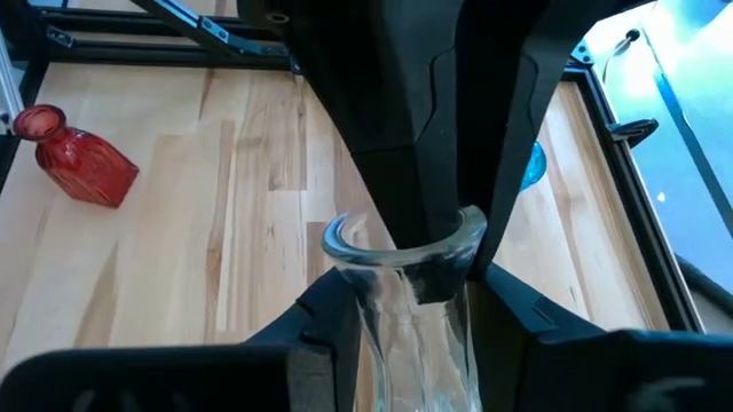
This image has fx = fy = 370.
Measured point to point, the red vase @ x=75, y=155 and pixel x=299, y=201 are 214 mm apart.
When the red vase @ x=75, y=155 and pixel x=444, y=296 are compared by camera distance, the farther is the red vase @ x=75, y=155.
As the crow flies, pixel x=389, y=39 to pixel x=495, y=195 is 43 mm.
